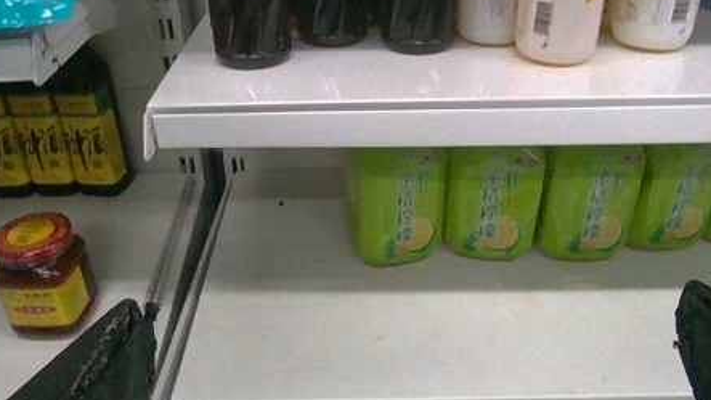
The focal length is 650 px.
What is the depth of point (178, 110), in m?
0.48
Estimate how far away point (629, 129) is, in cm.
47.7
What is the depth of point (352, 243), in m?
0.76
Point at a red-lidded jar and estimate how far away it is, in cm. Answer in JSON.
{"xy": [44, 278], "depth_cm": 60.2}
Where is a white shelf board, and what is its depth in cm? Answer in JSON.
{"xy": [315, 346], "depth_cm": 63.2}
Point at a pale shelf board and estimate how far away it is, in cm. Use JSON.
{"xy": [29, 53], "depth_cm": 44.3}
